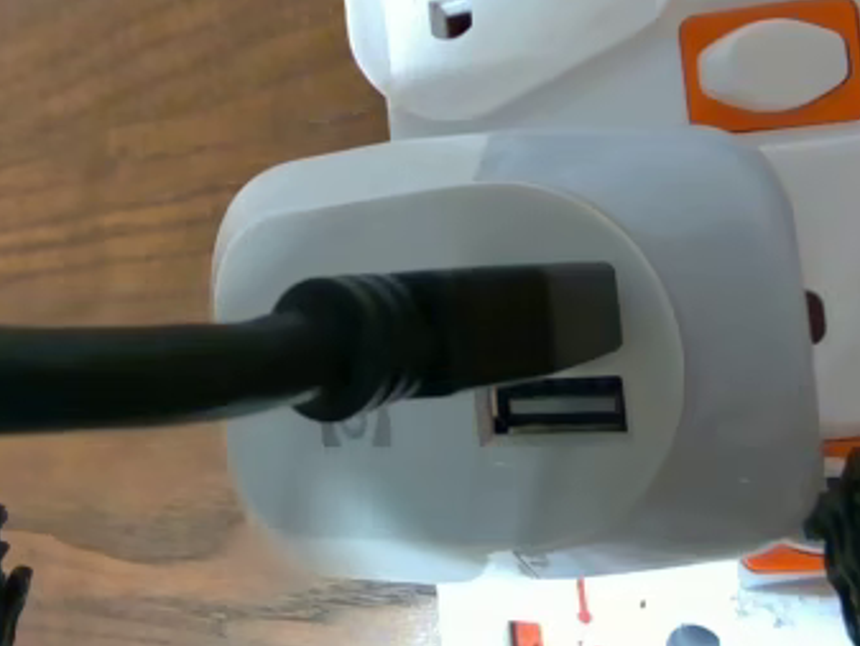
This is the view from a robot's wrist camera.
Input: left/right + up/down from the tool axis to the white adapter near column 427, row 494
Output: 0.005 m to the right; 0.013 m up
